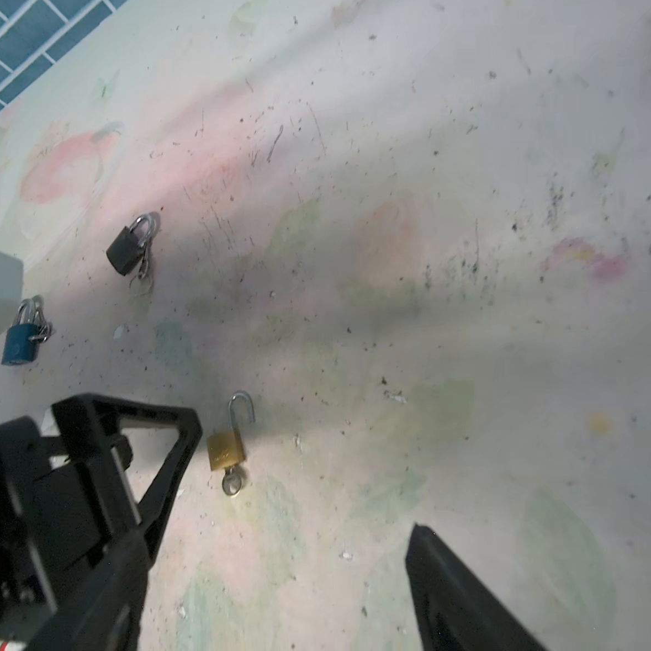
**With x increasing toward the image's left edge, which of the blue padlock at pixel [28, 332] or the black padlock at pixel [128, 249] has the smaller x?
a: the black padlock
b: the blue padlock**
a

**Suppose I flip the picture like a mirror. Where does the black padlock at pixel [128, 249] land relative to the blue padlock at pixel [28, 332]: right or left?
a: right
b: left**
b

